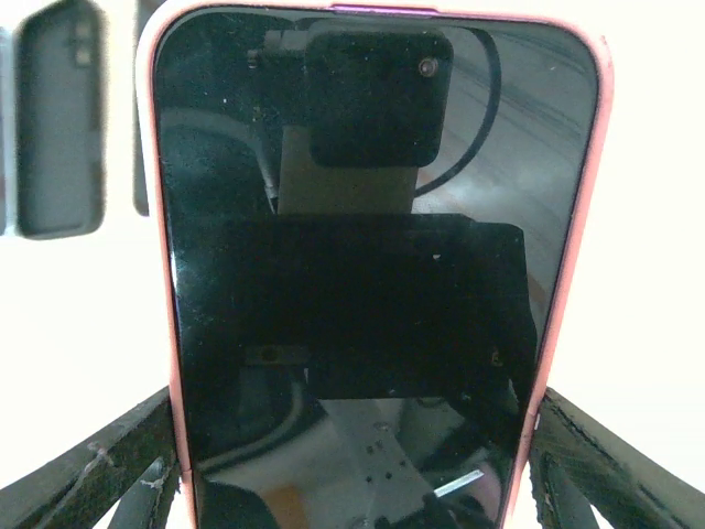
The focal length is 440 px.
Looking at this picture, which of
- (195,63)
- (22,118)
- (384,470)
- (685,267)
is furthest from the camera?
(22,118)

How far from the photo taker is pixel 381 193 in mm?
72

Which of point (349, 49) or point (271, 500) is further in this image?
point (271, 500)

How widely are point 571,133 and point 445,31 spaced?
0.088ft

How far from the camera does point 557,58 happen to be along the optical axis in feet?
0.222

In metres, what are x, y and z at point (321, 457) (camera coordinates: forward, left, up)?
(0.087, 0.006, -0.039)

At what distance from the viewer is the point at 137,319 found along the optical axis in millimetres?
248

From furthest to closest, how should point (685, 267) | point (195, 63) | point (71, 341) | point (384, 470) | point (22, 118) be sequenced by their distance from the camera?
point (22, 118) → point (71, 341) → point (685, 267) → point (384, 470) → point (195, 63)

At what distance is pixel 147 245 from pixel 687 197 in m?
0.255

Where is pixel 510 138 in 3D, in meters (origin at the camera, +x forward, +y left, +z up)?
(0.071, -0.026, 0.020)

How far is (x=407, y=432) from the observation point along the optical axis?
0.283 ft

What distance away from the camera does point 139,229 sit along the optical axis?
0.250 meters

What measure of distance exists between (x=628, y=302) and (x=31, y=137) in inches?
13.97

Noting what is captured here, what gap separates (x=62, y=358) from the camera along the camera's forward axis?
0.270 m

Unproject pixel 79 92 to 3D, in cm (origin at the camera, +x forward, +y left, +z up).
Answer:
(27.4, 17.2, 10.8)

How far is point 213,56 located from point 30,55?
0.320 meters

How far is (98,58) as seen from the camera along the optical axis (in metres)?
0.270

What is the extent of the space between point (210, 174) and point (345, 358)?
40mm

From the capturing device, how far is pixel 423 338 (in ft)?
0.265

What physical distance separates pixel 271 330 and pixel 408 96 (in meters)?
0.046

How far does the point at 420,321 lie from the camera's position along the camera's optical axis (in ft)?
0.262

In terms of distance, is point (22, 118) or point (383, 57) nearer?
point (383, 57)

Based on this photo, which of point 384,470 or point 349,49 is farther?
point 384,470
